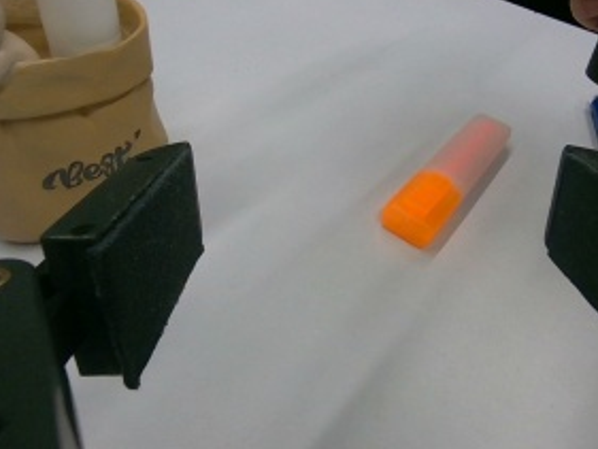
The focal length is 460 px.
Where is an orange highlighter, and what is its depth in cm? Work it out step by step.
Location: (445, 184)
Edges: (428, 162), (466, 193)
Size in pixels = √((466 − 428)² + (193 − 162)²) = 49 px
Physical size ≈ 2.5 cm
Depth = focal length × physical size ÷ size in pixels = 460 × 2.5 ÷ 49 = 23.5 cm
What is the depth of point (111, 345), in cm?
6.9
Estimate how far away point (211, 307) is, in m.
0.176
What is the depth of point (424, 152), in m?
0.269
